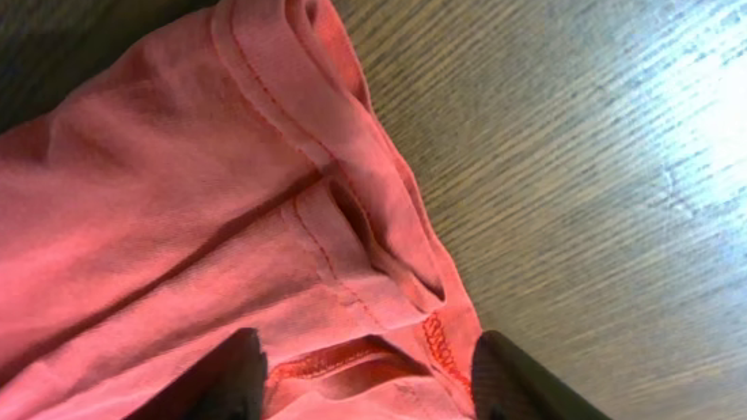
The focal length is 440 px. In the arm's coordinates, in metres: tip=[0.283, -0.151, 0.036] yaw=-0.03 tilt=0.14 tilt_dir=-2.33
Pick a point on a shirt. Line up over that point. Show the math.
Shirt: pixel (330, 219)
Where the gripper would land: (377, 259)
Offset right in the image ≈ -0.012 m
Offset up in the image ≈ 0.012 m
Image right, in the arm's axes = (cos(yaw), sin(yaw)) = (cos(-0.03), sin(-0.03)) = (1.000, -0.030)
Image up, in the arm's axes = (-sin(yaw), cos(yaw)) = (0.030, 1.000)
Move = offset right · image right + offset up · image up = -0.012 · (1.000, -0.030) + 0.012 · (0.030, 1.000) = (-0.012, 0.012) m
New position = tip + move = (0.283, -0.151) + (-0.012, 0.012) = (0.271, -0.139) m
Length of the move = √((-0.012)² + 0.012²) = 0.017 m
Lined up before the move (within 0.02 m)? 0.017 < 0.02, so yes
